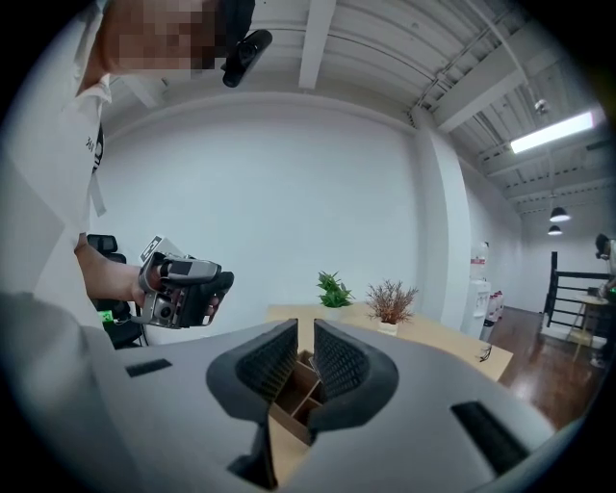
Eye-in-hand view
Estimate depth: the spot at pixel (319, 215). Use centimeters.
106.9 centimeters.
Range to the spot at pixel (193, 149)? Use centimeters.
92.2 centimeters.
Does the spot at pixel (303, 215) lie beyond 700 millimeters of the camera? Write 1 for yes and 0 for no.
1
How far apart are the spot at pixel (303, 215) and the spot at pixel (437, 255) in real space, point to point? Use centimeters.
129.9 centimeters.
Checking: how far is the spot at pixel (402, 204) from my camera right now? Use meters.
1.187 meters.
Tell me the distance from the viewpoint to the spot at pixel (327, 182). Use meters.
1.081 meters.
